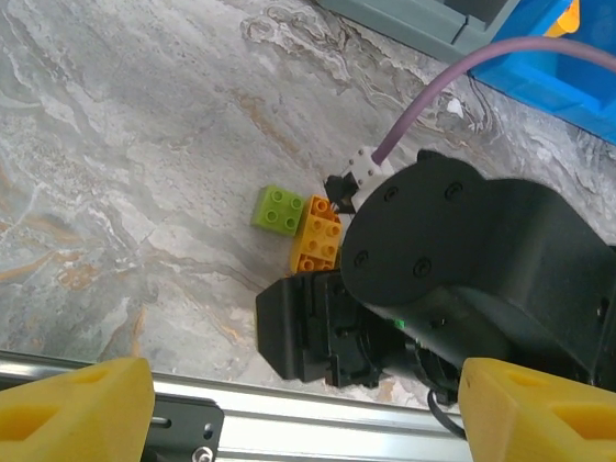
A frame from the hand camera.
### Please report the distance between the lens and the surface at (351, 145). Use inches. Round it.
The surface at (351, 145) sits about 15 inches away.

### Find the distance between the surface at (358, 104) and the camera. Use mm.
Roughly 384 millimetres.

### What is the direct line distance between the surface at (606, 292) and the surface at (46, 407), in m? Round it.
Around 0.15 metres.

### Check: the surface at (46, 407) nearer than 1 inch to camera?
No.

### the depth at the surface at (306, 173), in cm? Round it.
Maybe 36 centimetres.

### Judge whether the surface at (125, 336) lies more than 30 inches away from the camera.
No.

